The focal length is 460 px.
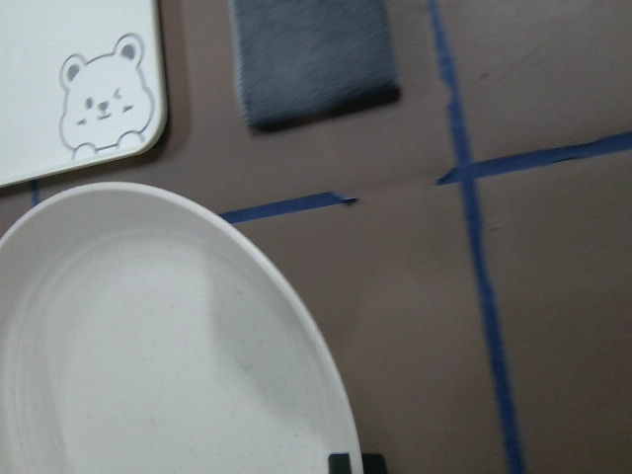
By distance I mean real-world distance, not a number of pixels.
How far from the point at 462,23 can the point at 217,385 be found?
259 millimetres

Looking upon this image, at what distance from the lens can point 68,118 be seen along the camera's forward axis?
422 millimetres

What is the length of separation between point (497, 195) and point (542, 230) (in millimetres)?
33

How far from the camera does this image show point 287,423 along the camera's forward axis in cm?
17.6

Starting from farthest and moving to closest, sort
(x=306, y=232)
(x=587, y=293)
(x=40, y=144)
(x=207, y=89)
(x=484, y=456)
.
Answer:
1. (x=40, y=144)
2. (x=207, y=89)
3. (x=306, y=232)
4. (x=484, y=456)
5. (x=587, y=293)

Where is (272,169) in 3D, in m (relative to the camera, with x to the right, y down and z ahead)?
(-0.034, -0.050, 0.342)

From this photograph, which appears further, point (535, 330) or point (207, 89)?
point (207, 89)

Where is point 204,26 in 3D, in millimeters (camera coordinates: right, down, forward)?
(-91, -169, 368)

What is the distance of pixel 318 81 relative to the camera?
1.037 ft

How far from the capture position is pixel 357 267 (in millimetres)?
316

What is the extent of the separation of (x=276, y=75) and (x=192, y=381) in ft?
0.742

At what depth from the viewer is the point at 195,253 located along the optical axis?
18.5 centimetres

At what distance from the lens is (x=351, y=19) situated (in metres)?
0.308

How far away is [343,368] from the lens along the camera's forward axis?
0.319 m

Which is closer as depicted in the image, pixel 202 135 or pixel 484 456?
pixel 484 456

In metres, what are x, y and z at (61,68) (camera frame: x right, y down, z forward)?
(-0.240, -0.157, 0.427)

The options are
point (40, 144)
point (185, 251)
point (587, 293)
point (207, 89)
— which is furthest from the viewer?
point (40, 144)

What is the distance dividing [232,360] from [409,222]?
0.163 metres

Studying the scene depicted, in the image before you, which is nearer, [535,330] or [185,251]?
[185,251]

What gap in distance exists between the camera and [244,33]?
343 mm

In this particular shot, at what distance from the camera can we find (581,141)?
10.41 inches

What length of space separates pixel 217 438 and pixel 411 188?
19.2 cm

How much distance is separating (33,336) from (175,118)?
218 millimetres
